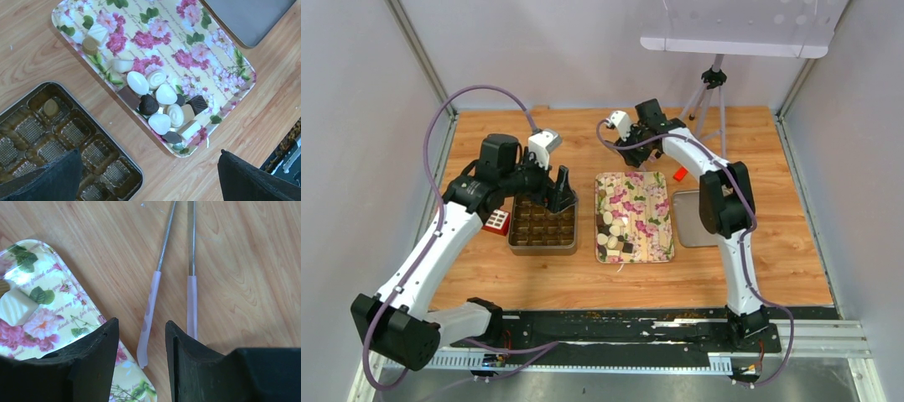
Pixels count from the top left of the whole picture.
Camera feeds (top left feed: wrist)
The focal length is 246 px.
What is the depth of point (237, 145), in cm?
42.9
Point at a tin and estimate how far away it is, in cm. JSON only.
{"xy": [9, 151], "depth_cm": 32.5}
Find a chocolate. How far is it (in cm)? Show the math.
Location: (148, 105)
Edge pixels: (148, 94), (148, 115)
Apparent size = 115 − 94 = 21 px
Actual size ≈ 3.2 cm
Distance from the camera = focal length × actual size ÷ apparent size = 246 × 3.2 ÷ 21 = 37.5 cm
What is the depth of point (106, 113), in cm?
37.3
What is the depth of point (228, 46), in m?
0.43
